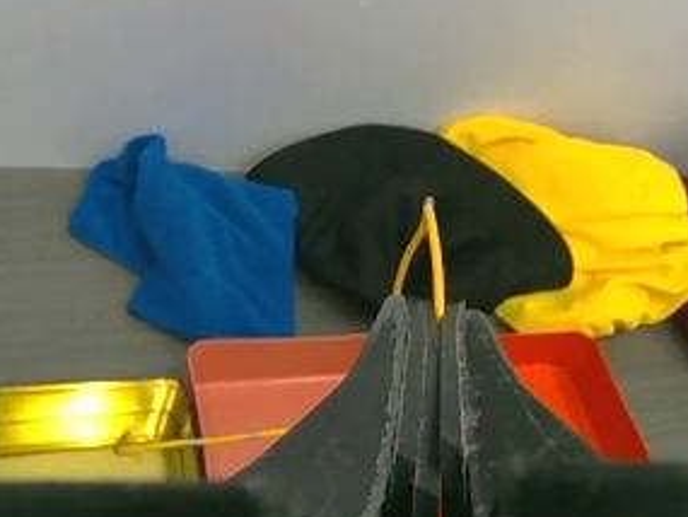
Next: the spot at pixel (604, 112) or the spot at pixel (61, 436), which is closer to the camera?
the spot at pixel (61, 436)

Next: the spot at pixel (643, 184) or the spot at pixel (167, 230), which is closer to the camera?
the spot at pixel (167, 230)

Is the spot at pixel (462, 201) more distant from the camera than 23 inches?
yes

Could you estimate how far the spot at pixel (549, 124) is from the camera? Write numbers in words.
thirty-nine inches

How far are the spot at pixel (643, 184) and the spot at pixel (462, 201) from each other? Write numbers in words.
eight inches

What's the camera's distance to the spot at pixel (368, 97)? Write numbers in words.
thirty-five inches

